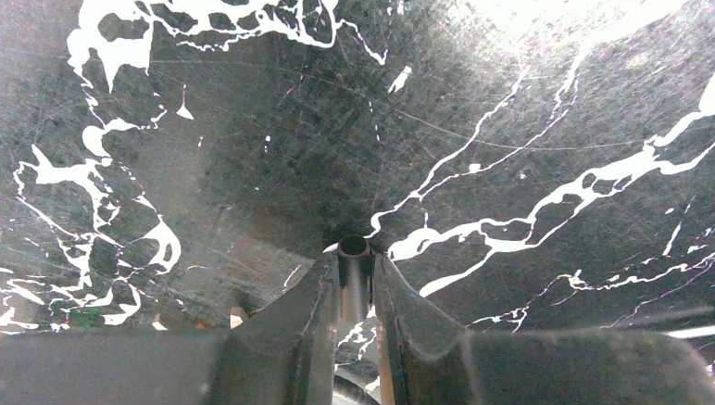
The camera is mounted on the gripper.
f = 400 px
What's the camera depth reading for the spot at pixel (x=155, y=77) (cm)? In this image, the depth of the spot at pixel (x=155, y=77) is roughly 9.9 cm.
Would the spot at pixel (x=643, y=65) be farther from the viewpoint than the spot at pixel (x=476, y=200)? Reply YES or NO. NO
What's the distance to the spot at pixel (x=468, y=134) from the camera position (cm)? By my estimate, the spot at pixel (x=468, y=134) is 11.2 cm from the camera.
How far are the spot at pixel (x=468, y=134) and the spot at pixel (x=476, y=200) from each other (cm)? Between the spot at pixel (x=468, y=134) and the spot at pixel (x=476, y=200), the distance is 2.6 cm.
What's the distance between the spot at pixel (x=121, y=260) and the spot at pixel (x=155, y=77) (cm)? distance from the spot at pixel (x=121, y=260) to the spot at pixel (x=155, y=77) is roughly 8.0 cm
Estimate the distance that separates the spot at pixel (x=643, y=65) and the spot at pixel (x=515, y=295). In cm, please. Measured in 3D, the distance from the spot at pixel (x=643, y=65) to the spot at pixel (x=515, y=295) is 10.0 cm.
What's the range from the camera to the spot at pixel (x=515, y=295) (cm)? The camera sees the spot at pixel (x=515, y=295) at a depth of 16.7 cm.
